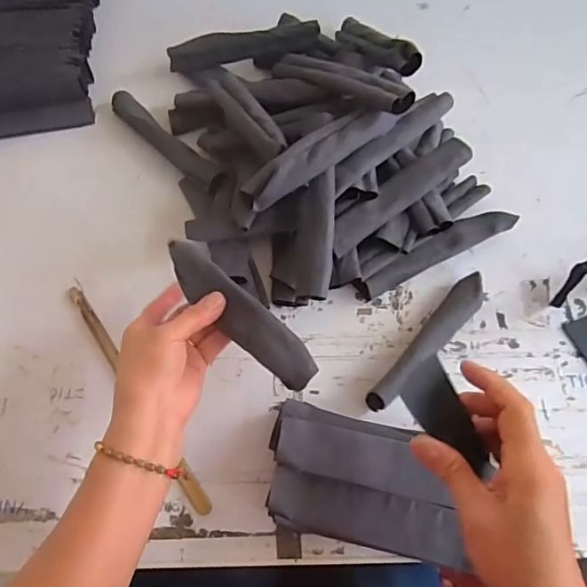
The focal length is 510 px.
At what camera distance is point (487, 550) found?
0.311 meters

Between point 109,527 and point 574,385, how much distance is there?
1.471 feet

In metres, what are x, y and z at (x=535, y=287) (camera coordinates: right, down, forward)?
(0.252, -0.006, 0.571)

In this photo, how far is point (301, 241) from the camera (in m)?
0.523

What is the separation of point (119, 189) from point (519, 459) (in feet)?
1.588

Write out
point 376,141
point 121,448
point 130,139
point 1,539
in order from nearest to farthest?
point 121,448
point 1,539
point 376,141
point 130,139

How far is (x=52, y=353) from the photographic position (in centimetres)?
50.7

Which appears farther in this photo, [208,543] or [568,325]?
[568,325]

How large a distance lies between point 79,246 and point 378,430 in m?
0.374

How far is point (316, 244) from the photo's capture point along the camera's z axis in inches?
20.15

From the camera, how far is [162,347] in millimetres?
383

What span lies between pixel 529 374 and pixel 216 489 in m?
0.327

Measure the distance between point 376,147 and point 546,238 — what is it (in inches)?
8.49

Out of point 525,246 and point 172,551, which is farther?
point 525,246

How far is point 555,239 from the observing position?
0.595 m

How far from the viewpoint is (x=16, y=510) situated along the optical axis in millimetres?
447

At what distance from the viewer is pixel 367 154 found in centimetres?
54.3

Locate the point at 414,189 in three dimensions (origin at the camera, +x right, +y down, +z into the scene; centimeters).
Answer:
(12.3, -10.7, 55.6)

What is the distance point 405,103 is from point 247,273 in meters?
0.225

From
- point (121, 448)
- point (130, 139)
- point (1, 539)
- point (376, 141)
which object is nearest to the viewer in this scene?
point (121, 448)

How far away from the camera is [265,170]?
493 millimetres

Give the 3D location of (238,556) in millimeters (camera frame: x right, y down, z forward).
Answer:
(-50, 237, 451)
